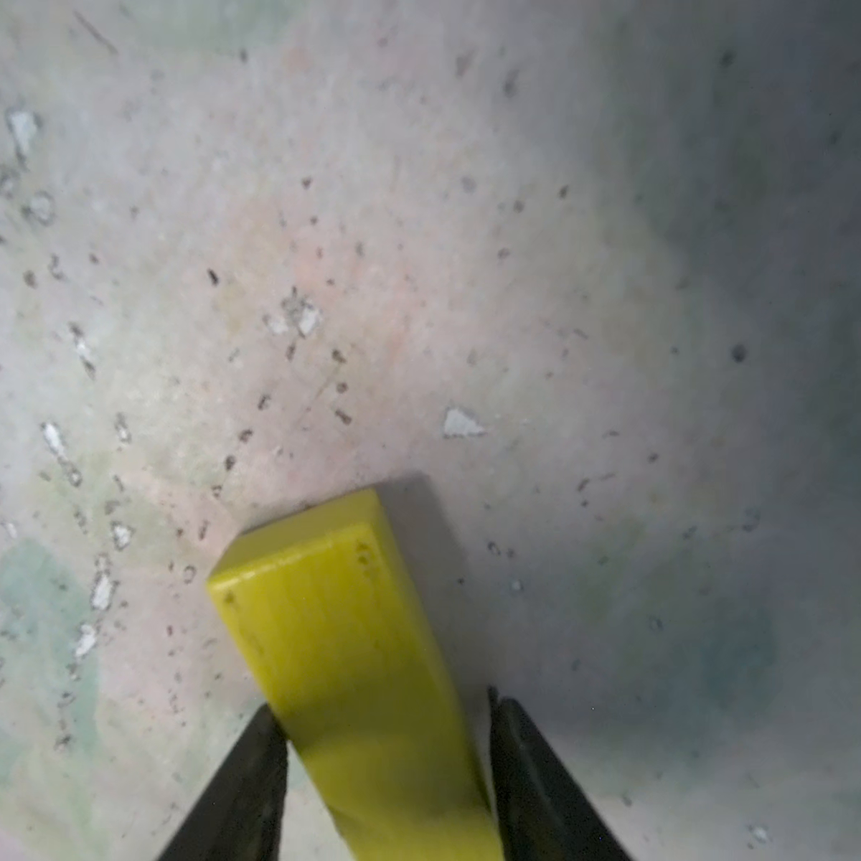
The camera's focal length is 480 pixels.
to point at the yellow block @ (322,596) how must the gripper move in left right and up down
Roughly is fine. -> 1cm left and 3cm up
Say the depth of the yellow block @ (322,596). Roughly is fine. -> 8cm
